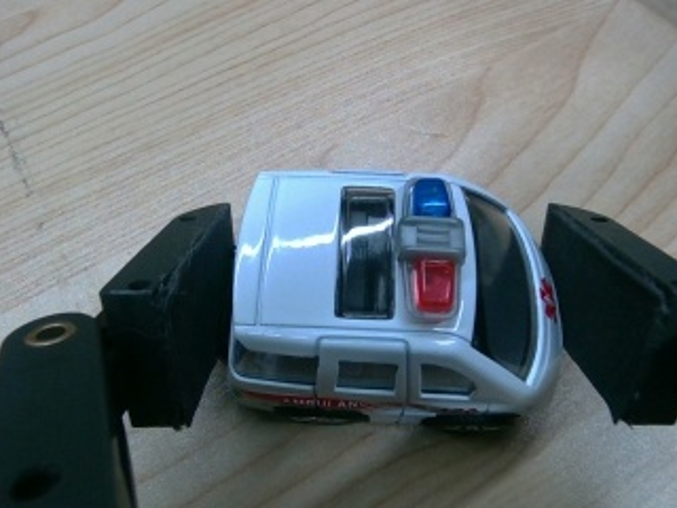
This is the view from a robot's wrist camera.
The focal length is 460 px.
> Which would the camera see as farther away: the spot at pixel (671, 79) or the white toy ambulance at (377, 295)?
The spot at pixel (671, 79)
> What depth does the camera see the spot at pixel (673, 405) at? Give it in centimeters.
Around 6.8 centimeters
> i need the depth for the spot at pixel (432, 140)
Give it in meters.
Around 0.123 meters
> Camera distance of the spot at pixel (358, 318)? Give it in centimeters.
Around 7.7 centimeters
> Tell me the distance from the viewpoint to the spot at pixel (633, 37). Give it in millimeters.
Around 138 millimeters
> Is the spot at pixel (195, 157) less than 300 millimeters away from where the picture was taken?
Yep
